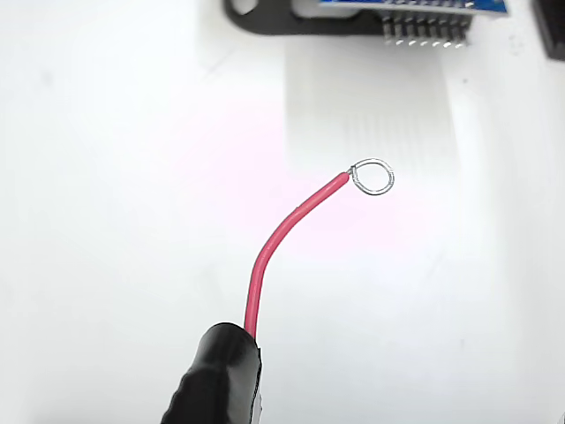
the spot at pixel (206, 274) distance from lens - 28 cm
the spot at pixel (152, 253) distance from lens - 29 cm
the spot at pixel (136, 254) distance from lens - 29 cm
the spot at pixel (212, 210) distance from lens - 30 cm
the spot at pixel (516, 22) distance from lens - 35 cm
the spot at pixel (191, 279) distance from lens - 28 cm
